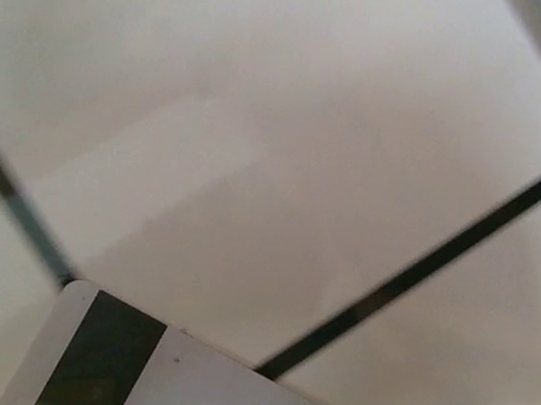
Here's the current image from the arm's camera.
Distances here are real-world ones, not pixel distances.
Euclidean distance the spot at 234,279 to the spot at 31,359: 4 cm
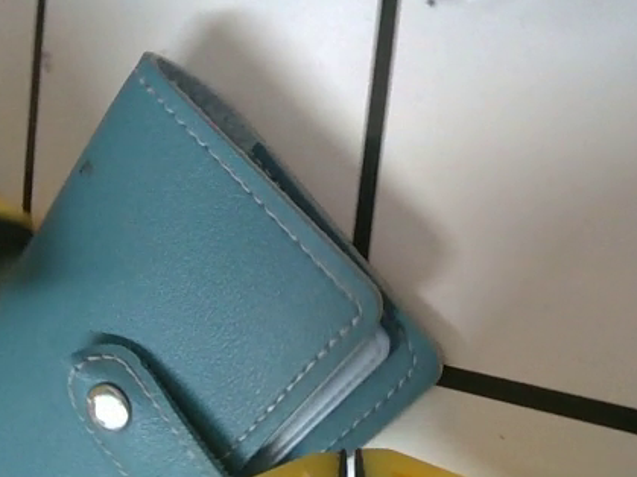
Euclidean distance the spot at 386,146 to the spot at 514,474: 6 cm
